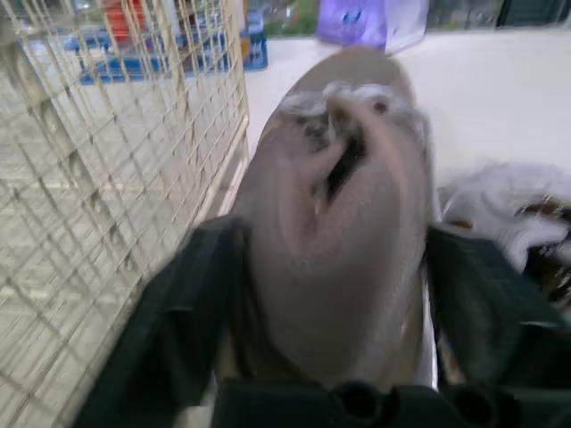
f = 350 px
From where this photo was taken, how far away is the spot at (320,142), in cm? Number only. 10.6
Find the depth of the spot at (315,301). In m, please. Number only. 0.077
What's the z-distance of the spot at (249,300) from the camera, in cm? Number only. 8.4
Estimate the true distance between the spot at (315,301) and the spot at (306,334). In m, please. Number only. 0.008
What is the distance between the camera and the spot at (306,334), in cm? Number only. 7.7
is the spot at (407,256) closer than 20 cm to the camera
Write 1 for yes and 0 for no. 1
